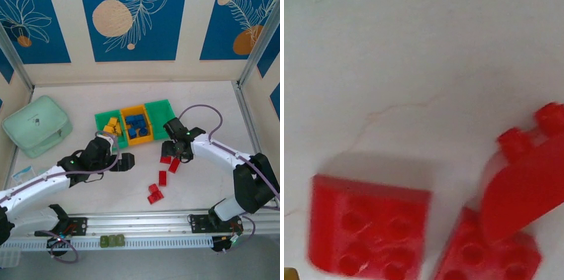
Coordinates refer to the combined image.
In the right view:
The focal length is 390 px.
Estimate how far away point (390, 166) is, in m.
0.152
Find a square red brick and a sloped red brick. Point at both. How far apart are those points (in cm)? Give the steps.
Square red brick: pixel (371, 231), depth ≈ 13.5 cm
Sloped red brick: pixel (549, 170), depth ≈ 11.9 cm
Offset in the image plane ≈ 6.2 cm
Depth offset = 13.5 − 11.9 = 1.6 cm
Distance = √(offset in the image plane² + depth offset²) = √(6.2² + 1.6²) = 6.4 cm
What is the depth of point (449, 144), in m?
0.149
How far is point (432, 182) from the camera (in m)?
0.152
